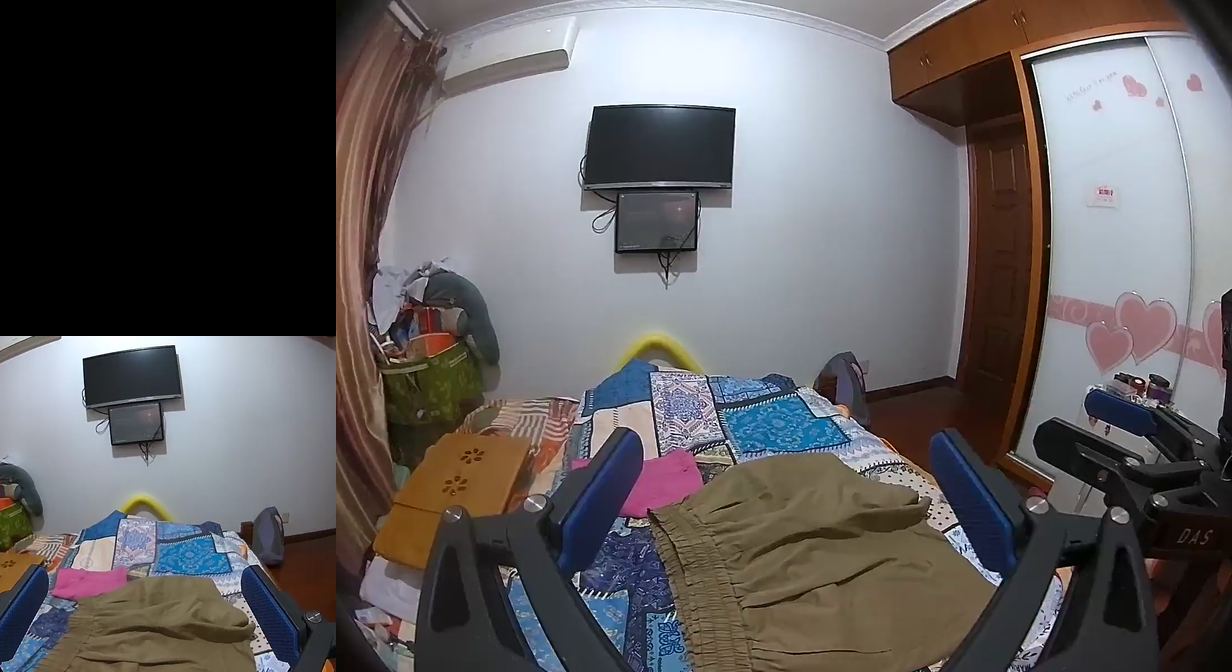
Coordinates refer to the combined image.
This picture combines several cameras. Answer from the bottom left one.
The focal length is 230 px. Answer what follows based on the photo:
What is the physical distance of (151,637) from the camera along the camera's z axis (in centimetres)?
38.3

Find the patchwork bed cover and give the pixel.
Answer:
(188, 555)

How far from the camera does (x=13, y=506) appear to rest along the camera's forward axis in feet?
5.071

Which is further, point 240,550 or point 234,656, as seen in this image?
point 240,550

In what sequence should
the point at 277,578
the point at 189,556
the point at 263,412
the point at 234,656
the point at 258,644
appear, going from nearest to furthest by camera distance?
1. the point at 234,656
2. the point at 258,644
3. the point at 189,556
4. the point at 277,578
5. the point at 263,412

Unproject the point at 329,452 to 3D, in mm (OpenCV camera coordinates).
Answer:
(1537, -478, 1731)

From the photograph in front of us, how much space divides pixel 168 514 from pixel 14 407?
1.686 m

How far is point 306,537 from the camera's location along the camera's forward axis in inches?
75.51

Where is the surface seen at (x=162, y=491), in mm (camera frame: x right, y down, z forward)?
(-42, -100, 1793)

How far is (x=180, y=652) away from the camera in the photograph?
347mm

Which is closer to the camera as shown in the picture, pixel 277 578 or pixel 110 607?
pixel 110 607

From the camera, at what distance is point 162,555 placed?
859mm

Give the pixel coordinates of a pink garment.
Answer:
(87,581)

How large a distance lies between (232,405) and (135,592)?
1.601m

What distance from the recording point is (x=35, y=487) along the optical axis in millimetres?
1748

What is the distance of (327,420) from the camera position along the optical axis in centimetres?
166.1

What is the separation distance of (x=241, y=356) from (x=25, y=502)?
2169 millimetres

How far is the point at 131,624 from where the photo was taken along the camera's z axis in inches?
15.71

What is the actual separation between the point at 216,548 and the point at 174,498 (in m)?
1.012
